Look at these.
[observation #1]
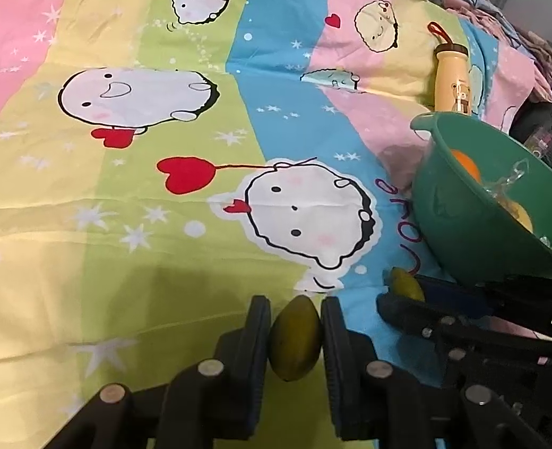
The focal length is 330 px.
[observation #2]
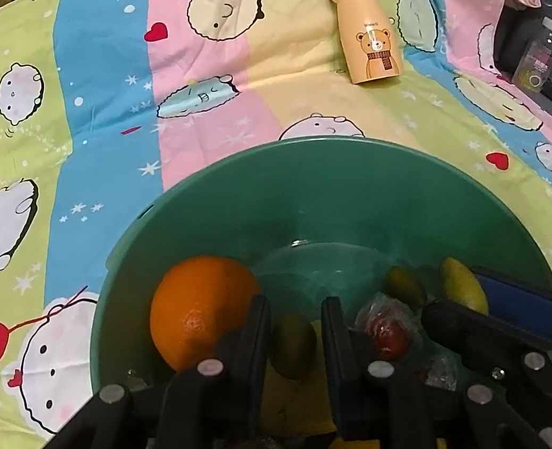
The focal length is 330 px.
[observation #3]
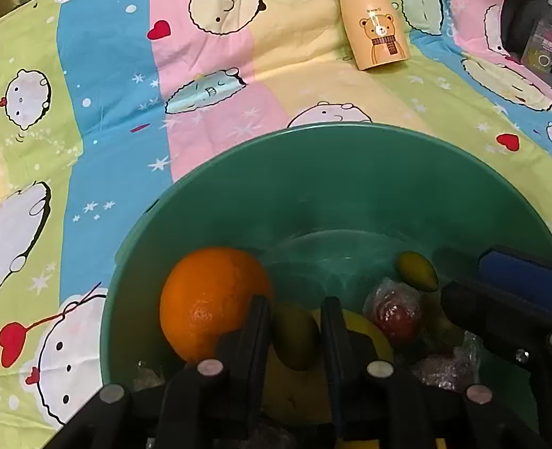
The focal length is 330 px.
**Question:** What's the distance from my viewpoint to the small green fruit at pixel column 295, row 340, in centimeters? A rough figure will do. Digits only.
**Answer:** 12

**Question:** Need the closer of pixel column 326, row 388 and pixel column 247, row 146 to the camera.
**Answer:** pixel column 326, row 388

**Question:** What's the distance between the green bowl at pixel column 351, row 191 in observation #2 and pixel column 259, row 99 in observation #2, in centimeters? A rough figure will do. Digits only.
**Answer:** 21

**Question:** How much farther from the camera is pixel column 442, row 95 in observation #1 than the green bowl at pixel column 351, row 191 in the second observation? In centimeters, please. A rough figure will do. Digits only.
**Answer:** 29

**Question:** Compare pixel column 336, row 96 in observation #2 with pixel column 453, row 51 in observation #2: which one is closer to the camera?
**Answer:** pixel column 336, row 96 in observation #2

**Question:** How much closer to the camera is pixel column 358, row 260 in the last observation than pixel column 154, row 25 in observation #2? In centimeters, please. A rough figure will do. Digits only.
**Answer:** 11

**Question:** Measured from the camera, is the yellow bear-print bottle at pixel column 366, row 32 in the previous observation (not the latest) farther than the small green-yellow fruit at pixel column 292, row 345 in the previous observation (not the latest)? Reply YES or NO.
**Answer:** YES.

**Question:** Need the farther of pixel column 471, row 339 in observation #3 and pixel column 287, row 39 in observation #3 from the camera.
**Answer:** pixel column 287, row 39 in observation #3

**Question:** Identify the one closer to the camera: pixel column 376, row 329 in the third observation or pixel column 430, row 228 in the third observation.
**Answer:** pixel column 376, row 329 in the third observation

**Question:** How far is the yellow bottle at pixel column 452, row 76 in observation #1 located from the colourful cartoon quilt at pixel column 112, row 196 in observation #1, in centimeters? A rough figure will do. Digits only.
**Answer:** 54

